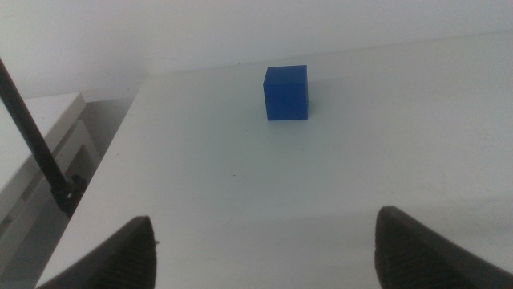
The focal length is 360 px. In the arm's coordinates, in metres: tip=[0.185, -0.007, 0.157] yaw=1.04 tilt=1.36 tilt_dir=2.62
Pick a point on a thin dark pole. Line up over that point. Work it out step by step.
Thin dark pole: pixel (36, 140)
Spot straight below the gripper: below the picture
Error right in the picture ≈ -0.262 m
Error up in the picture ≈ 0.268 m
Picture right, in the arm's axes = (cos(yaw), sin(yaw)) = (cos(1.04), sin(1.04)) = (0.506, 0.862)
Picture up, in the arm's axes = (-sin(yaw), cos(yaw)) = (-0.862, 0.506)
Move = error right * picture right + error up * picture up = -0.262 * (0.506, 0.862) + 0.268 * (-0.862, 0.506) = (-0.364, -0.090) m
Goal = tip + move = (0.185, -0.007) + (-0.364, -0.090) = (-0.179, -0.097) m
Distance to move = sqrt((-0.364)^2 + (-0.090)^2) = 0.375 m
Lined up before the move (within 0.02 m)? 0.375 >= 0.02, so no
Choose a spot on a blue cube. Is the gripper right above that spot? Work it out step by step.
Blue cube: pixel (286, 93)
Spot straight below the gripper: below the picture
Error right in the picture ≈ 0.024 m
Error up in the picture ≈ 0.290 m
Picture right, in the arm's axes = (cos(yaw), sin(yaw)) = (cos(1.04), sin(1.04)) = (0.506, 0.862)
Picture up, in the arm's axes = (-sin(yaw), cos(yaw)) = (-0.862, 0.506)
Move = error right * picture right + error up * picture up = 0.024 * (0.506, 0.862) + 0.290 * (-0.862, 0.506) = (-0.238, 0.167) m
Goal = tip + move = (0.185, -0.007) + (-0.238, 0.167) = (-0.053, 0.160) m
Distance to move = sqrt((-0.238)^2 + 0.167^2) = 0.291 m
Lined up (within 0.02 m)? 0.291 >= 0.02, so no
